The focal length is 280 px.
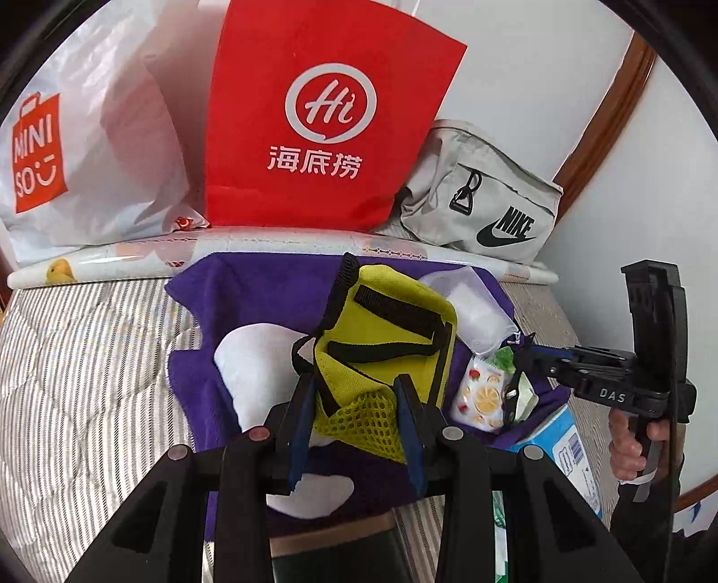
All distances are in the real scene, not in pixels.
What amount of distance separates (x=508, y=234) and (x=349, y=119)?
287 millimetres

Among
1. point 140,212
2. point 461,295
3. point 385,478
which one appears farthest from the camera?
point 461,295

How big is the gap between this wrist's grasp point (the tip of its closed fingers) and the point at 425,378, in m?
0.037

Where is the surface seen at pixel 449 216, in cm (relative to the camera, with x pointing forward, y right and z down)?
(33.3, 12.4, -12.4)

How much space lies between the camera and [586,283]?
19.21 inches

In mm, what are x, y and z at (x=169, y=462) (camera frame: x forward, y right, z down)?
(58, -54, 44)

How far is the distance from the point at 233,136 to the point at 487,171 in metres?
0.310

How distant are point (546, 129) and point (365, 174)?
0.454 meters

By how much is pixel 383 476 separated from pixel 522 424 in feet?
0.467

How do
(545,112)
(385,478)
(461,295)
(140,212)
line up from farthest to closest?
1. (545,112)
2. (461,295)
3. (140,212)
4. (385,478)

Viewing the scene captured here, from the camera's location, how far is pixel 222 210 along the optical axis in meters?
0.265

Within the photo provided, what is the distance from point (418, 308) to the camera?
0.155m

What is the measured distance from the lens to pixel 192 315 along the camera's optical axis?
20.8 centimetres

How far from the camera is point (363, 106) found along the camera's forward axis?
20.8cm

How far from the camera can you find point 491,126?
360 mm

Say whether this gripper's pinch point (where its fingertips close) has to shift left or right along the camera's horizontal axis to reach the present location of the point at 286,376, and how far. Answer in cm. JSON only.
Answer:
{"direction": "left", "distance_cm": 3.8}

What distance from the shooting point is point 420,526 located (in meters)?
0.162

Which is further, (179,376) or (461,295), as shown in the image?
(461,295)

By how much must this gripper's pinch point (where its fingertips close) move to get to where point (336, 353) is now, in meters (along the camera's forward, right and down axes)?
(-0.008, -0.008, -0.016)

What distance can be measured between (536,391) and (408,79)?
0.353 meters

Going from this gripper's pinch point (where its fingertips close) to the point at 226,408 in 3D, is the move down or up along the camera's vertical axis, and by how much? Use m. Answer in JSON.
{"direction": "down", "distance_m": 0.025}

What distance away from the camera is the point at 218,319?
0.179 meters

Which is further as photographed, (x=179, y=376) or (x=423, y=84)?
(x=423, y=84)

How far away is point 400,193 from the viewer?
35.6cm

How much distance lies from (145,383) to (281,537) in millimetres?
152

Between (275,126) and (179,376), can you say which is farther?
(275,126)

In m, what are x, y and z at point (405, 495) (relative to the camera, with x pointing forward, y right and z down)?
(0.144, 0.032, 0.117)
